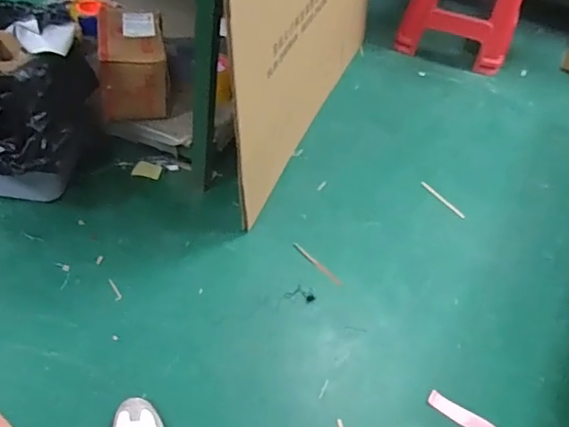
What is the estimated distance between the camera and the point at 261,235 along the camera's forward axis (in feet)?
4.357

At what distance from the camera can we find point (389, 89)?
1828mm

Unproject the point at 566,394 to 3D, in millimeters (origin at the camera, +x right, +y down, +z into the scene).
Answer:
(570, 371, 1177)

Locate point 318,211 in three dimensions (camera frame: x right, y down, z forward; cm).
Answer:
(8.4, -0.4, 142.8)

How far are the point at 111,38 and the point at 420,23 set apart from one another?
113.5 cm

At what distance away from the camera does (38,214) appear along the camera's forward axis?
4.120 feet

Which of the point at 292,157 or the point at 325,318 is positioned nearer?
the point at 325,318

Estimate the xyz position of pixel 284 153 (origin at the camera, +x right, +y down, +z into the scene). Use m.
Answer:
(-0.004, -0.160, 1.483)

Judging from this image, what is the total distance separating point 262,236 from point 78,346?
0.498 metres

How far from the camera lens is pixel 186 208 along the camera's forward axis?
4.501 feet

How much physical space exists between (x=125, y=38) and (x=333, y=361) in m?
0.841

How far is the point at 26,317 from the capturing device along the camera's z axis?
1.081 meters

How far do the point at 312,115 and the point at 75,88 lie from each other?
0.706m

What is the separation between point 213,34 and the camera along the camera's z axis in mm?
1112

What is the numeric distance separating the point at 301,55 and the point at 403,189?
454 mm

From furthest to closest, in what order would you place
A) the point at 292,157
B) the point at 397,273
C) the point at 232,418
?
the point at 292,157
the point at 397,273
the point at 232,418

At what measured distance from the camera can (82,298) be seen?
3.736ft

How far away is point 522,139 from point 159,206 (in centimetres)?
109.5

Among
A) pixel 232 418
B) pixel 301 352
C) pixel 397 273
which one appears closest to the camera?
pixel 232 418

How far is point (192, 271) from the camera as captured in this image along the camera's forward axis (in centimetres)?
122.8

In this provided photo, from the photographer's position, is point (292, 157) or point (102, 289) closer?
point (102, 289)

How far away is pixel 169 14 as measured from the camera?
2140 mm
